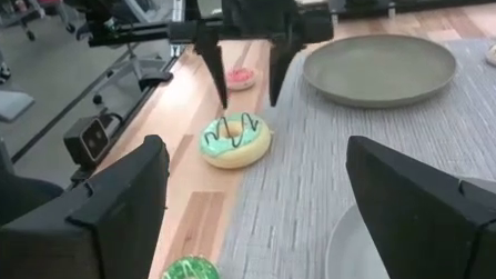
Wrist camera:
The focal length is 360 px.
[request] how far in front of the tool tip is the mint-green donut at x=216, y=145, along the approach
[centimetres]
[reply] 25.7 cm
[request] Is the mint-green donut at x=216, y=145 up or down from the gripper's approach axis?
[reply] down
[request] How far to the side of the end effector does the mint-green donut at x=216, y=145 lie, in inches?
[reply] left by 0.8 in
